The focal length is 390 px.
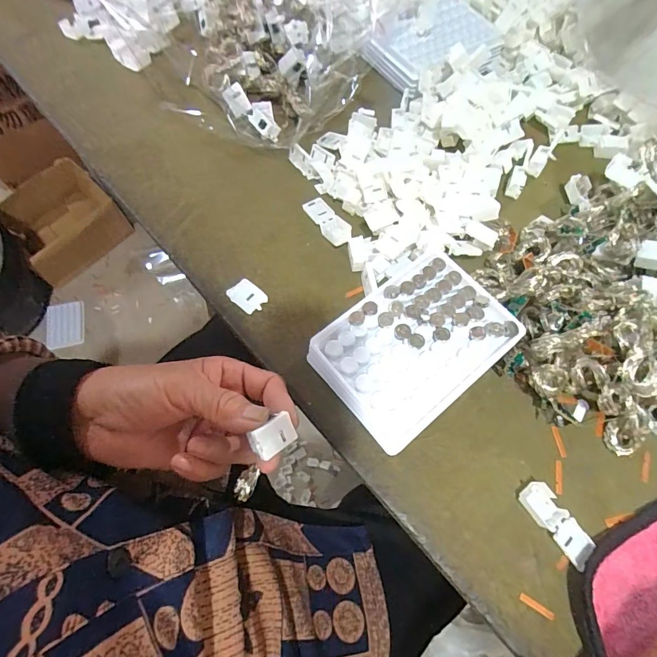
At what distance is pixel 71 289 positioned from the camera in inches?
43.68

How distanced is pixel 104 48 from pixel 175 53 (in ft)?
0.263

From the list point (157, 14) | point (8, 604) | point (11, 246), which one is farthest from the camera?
point (11, 246)

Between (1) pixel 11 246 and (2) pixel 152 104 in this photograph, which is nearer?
(2) pixel 152 104

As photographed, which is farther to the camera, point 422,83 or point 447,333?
point 422,83

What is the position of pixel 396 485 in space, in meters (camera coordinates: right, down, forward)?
(0.046, 0.107, 0.264)

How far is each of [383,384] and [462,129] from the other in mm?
251

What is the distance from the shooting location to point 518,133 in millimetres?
395

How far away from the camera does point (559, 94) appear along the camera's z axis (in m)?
0.408

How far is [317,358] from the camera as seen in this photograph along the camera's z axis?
0.273 m

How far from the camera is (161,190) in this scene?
353 mm

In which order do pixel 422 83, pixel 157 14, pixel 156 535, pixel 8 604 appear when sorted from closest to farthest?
pixel 8 604, pixel 156 535, pixel 422 83, pixel 157 14

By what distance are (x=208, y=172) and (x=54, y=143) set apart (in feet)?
3.270

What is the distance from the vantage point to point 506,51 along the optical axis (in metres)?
0.432

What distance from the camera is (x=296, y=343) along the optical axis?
298 millimetres

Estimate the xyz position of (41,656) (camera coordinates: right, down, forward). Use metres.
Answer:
(-0.113, 0.129, 0.153)

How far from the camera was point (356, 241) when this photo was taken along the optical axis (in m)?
0.324

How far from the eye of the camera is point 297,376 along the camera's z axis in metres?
0.288

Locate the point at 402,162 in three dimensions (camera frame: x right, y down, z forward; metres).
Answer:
(0.066, -0.148, 0.346)

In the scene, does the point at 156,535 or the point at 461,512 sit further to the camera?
the point at 461,512

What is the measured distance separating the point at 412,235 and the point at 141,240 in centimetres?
104.0

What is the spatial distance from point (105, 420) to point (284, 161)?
273 mm

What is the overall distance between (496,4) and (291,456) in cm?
88.0
